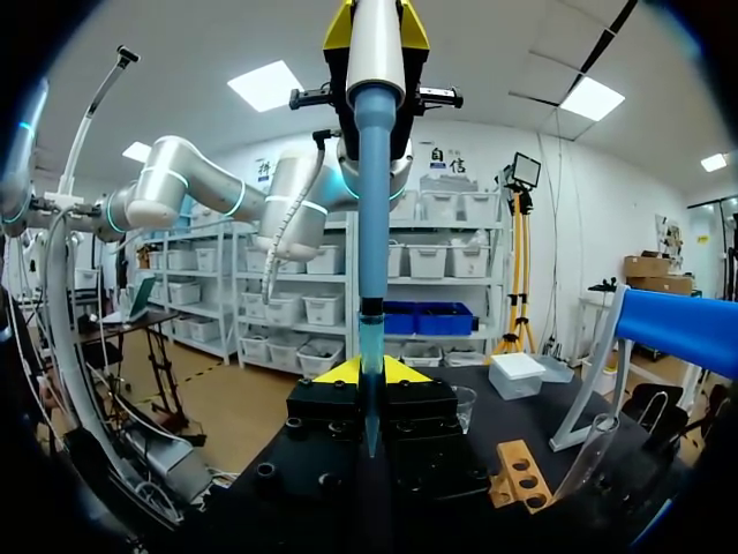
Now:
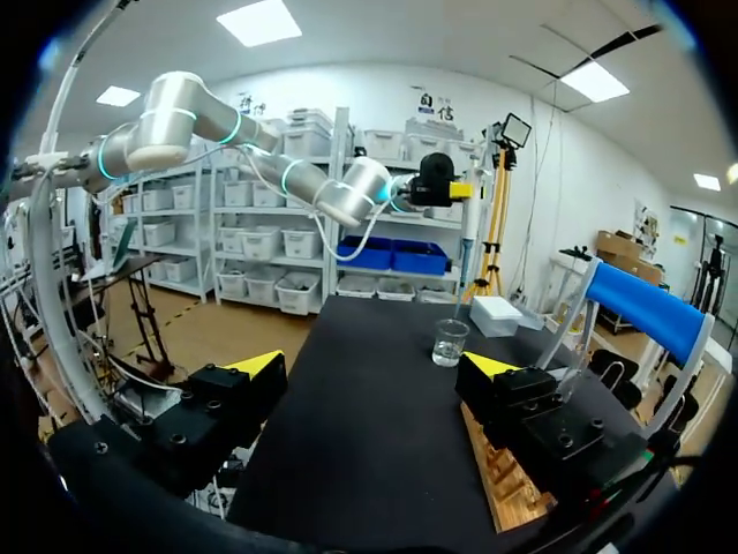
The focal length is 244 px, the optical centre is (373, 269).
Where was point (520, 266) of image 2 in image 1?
[551, 312]
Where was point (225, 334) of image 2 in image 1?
[245, 396]
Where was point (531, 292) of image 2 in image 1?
[564, 338]
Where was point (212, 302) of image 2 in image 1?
[235, 365]
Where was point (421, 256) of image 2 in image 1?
[446, 317]
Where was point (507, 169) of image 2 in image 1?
[524, 213]
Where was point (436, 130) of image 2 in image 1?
[450, 185]
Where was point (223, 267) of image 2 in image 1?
[246, 331]
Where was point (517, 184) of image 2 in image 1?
[536, 227]
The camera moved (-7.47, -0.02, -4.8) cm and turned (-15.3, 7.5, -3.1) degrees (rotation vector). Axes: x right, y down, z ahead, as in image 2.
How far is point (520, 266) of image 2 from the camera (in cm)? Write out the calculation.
Same point in image 1: (551, 312)
Lens distortion: too large to triangulate
Depth by eye ~ 236.5 cm
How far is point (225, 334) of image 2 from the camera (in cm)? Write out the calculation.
Same point in image 1: (245, 396)
Lens distortion: too large to triangulate
Depth by eye ~ 164.5 cm
